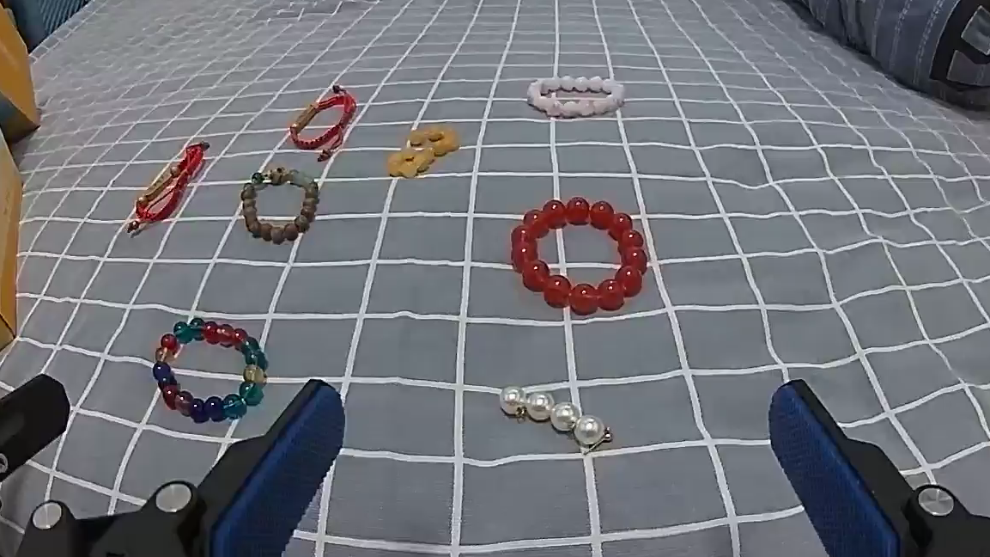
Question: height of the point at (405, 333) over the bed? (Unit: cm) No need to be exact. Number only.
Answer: 0

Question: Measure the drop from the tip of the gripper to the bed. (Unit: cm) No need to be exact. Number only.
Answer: 7

